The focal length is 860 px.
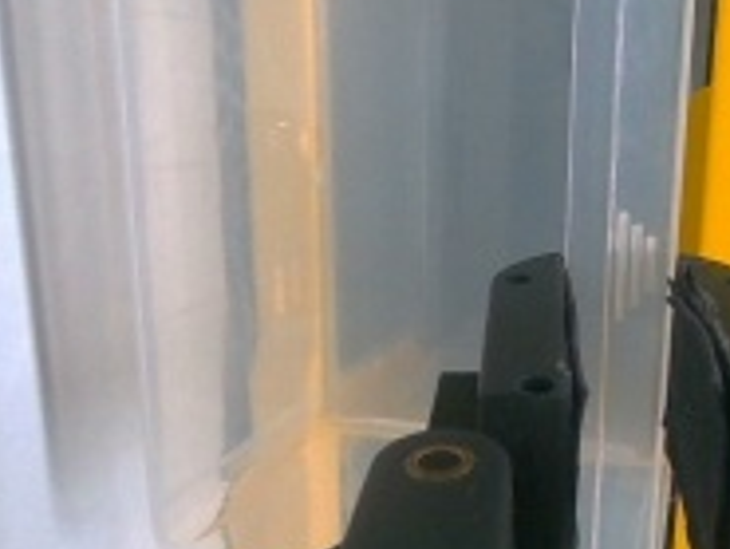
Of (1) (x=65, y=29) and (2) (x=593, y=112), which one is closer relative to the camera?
(2) (x=593, y=112)

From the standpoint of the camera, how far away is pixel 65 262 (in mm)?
166

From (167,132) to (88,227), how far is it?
0.98 inches

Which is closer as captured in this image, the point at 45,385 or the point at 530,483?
the point at 530,483

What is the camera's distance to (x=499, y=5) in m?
0.16

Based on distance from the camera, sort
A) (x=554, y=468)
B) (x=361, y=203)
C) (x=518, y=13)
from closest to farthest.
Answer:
(x=554, y=468) → (x=518, y=13) → (x=361, y=203)

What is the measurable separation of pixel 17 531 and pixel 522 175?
0.11 metres

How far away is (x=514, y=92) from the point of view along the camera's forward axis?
0.16 metres

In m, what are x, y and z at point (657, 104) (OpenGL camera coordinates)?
(0.030, 0.018, -0.086)

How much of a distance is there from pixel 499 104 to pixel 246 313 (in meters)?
0.07

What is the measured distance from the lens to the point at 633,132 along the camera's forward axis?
8.7 centimetres

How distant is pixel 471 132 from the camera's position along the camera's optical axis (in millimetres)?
169

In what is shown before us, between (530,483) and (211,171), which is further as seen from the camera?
(211,171)

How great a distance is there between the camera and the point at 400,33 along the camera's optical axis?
0.558 feet

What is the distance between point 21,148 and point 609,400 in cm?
10.9

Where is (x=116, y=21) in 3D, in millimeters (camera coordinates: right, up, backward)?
(-43, 46, -170)

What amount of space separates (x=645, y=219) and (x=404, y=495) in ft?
0.14

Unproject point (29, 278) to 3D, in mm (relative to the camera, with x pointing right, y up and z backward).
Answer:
(-55, -1, -159)

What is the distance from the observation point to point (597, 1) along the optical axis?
85 millimetres

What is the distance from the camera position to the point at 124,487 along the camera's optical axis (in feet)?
0.60

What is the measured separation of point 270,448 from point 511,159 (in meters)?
0.08

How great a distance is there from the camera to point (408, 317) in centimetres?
18.4

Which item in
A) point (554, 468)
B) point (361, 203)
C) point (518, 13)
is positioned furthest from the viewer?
point (361, 203)
